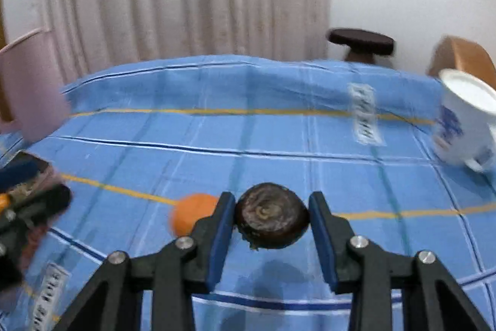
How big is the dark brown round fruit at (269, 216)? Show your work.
True size ≈ 3.5 cm
Opposite edges: (241, 234), (299, 198)
Size in the image = √((299 − 241)² + (234 − 198)²) = 68 px
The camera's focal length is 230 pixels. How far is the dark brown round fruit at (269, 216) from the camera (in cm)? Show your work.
Depth = focal length × true size ÷ size in the image = 230 × 3.5 ÷ 68 = 11.8 cm
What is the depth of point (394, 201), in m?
0.193
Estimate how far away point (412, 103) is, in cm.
29.0
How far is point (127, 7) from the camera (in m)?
0.790
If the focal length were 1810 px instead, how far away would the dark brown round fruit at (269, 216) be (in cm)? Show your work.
Depth = focal length × true size ÷ size in the image = 1810 × 3.5 ÷ 68 = 93.2 cm
